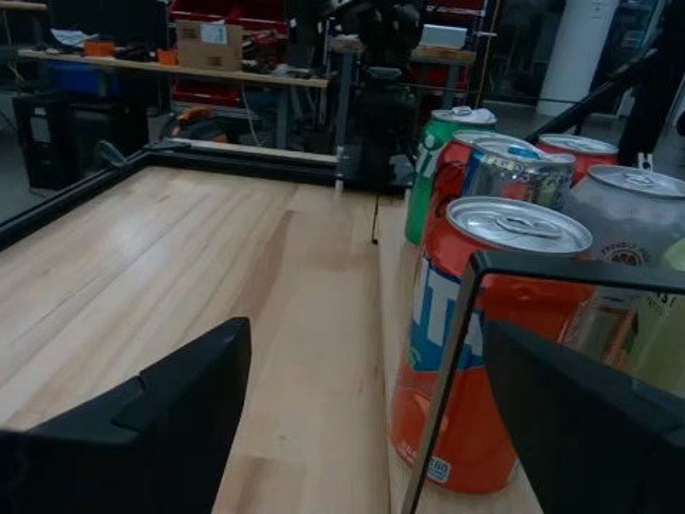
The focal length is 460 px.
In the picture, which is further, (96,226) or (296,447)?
(96,226)

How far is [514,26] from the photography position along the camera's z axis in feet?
12.958

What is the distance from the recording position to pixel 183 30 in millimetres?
2587

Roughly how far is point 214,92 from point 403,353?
3835 mm

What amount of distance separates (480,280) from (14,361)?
33.6cm

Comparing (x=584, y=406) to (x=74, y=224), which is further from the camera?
(x=74, y=224)

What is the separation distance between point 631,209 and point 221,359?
0.242 meters

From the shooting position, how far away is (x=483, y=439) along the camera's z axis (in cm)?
19.0

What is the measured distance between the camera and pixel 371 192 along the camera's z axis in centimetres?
71.9

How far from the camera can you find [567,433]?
3.04 inches

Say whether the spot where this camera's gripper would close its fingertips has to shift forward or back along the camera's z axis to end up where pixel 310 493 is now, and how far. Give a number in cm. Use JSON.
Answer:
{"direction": "forward", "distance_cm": 14.1}

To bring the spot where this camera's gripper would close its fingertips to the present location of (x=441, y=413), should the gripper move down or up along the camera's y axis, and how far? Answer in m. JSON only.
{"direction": "down", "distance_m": 0.028}

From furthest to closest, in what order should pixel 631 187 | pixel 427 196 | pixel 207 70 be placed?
pixel 207 70 > pixel 427 196 > pixel 631 187

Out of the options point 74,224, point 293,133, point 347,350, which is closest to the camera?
point 347,350

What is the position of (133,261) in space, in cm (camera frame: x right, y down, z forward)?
(-21.0, 0.5, 45.7)

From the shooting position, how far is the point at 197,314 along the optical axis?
1.272 feet

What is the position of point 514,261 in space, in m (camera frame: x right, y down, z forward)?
(0.044, 0.001, 0.119)

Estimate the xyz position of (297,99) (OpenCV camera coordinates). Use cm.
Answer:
(-33.5, -117.0, 342.9)

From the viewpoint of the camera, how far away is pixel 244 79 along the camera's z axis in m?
2.680

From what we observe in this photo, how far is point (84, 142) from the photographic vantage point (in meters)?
2.582

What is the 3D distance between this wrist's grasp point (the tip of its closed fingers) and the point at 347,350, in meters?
0.263

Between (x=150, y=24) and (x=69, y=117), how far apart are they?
0.822 meters

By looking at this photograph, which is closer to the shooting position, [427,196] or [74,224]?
[427,196]

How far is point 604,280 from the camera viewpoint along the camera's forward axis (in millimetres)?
117

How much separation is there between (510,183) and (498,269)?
0.132 metres

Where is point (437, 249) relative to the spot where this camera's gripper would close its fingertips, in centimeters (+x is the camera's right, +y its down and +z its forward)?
(2.9, -2.3, 7.0)
